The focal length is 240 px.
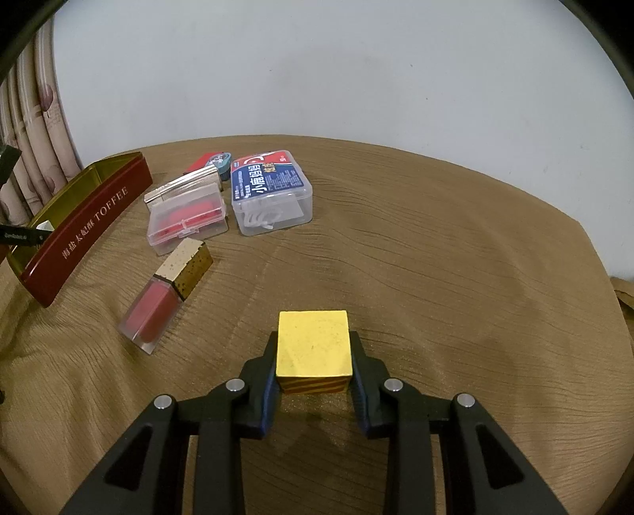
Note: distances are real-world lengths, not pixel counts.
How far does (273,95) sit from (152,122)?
319mm

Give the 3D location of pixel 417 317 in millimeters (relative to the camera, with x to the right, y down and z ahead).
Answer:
(61, 28, 139)

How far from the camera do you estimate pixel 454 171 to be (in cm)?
27.2

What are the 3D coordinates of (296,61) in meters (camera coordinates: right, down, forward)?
(-0.030, -0.304, 0.257)

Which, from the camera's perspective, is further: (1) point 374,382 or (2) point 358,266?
(2) point 358,266

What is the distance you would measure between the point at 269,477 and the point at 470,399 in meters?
0.093

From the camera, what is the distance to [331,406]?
10.8cm

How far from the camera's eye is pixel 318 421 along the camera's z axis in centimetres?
10.3

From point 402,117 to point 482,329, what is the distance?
0.296 m

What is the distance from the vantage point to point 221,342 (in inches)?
5.13

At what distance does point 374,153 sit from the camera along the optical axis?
295mm

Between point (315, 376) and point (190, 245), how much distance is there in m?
0.123

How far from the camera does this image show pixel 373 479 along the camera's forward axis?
0.268 feet

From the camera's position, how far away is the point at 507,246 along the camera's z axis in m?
0.180

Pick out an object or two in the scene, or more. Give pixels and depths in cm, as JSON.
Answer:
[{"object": "yellow cube", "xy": [312, 342], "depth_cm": 9.9}]

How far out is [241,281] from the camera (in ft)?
0.522

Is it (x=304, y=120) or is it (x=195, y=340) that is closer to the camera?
(x=195, y=340)
